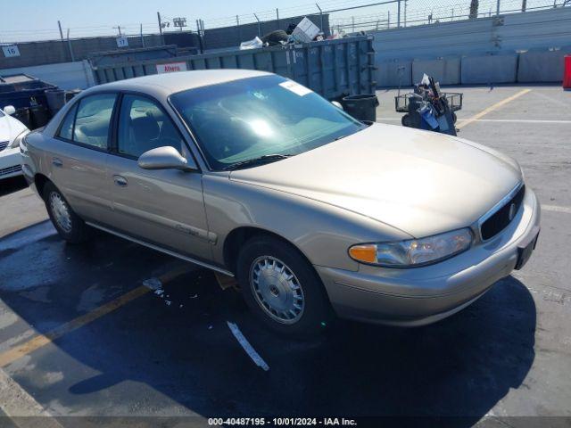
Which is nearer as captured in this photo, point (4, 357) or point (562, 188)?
point (4, 357)

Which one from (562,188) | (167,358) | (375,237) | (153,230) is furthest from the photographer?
(562,188)

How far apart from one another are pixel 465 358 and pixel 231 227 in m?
1.65

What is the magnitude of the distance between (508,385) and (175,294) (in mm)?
2525

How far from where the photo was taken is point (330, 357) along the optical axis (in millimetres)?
3064

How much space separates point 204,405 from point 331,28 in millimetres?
22000

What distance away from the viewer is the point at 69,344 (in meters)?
3.48

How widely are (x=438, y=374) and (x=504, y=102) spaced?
35.0 ft

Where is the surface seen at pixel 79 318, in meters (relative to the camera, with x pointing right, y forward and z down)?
(-1.60, 3.82, 0.81)

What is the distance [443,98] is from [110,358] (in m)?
5.71

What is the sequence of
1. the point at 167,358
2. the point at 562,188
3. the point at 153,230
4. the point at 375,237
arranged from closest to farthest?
the point at 375,237 < the point at 167,358 < the point at 153,230 < the point at 562,188

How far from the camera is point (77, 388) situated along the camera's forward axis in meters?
3.02

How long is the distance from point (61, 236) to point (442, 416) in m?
4.39

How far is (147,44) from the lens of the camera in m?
28.6

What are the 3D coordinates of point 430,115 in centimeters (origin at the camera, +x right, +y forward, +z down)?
(199, 674, -135)

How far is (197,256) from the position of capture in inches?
145

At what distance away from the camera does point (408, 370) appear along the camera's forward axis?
114 inches

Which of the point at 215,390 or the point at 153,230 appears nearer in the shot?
the point at 215,390

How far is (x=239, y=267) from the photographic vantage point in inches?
131

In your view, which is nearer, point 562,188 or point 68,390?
point 68,390

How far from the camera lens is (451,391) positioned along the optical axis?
2.69m

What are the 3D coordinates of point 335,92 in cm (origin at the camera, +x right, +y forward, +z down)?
(105, 1022, -253)

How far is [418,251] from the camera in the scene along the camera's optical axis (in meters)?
2.61
